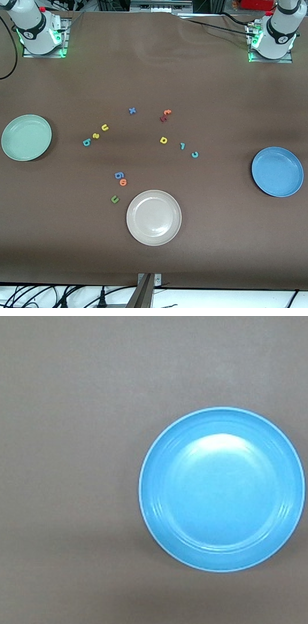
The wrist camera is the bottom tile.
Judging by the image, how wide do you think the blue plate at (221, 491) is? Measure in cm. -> 19.9
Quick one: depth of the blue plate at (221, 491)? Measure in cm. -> 54.9
